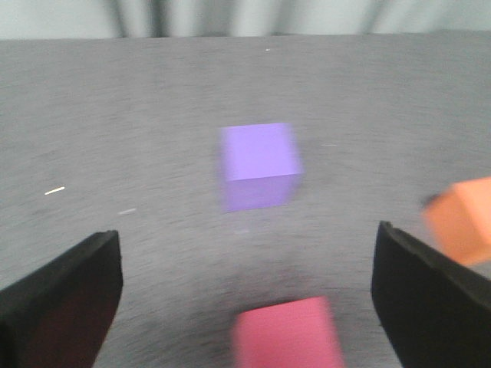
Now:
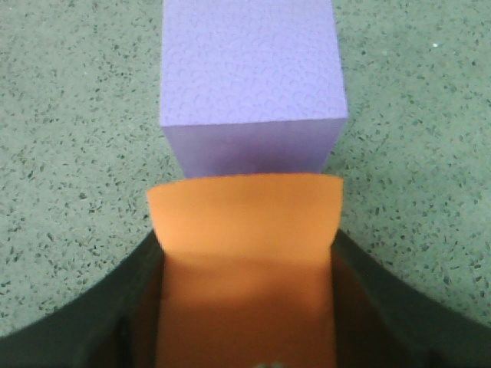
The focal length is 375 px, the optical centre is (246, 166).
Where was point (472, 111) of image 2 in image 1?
[348, 172]
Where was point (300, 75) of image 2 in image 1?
[281, 159]
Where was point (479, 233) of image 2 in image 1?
[357, 221]
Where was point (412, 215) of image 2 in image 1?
[329, 216]
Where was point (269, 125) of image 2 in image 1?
[272, 177]
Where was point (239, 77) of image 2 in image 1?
[259, 161]
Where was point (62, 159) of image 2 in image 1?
[166, 205]
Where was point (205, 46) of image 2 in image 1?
[244, 150]
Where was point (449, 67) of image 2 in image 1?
[336, 153]
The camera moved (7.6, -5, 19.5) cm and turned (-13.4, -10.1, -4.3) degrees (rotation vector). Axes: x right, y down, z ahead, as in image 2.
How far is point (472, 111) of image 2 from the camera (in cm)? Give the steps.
In image 1: (348, 172)
Lens distortion: small
Corrected for the turn = (348, 172) rotated by (13.4, 10.1, 4.3) degrees = (430, 91)
Parallax in x = 430 - 472 = -42 px
Pixels from centre = 430 - 246 = 184 px
Depth = (focal length * move right - pixels from centre * move ahead) / parallax = (375 * 7.6 - 184 * 19.5) / (-42) = (2850 - 3588) / (-42) = -738 / (-42) = 17.6 cm
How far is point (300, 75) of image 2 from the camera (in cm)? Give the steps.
In image 1: (281, 159)
Lens distortion: small
Corrected for the turn = (281, 159) rotated by (13.4, 10.1, 4.3) degrees = (356, 73)
Parallax in x = 356 - 300 = 56 px
Pixels from centre = 356 - 246 = 110 px
Depth = (focal length * move right - pixels from centre * move ahead) / parallax = (375 * 7.6 - 110 * 19.5) / 56 = (2850 - 2145) / 56 = 705 / 56 = 12.6 cm
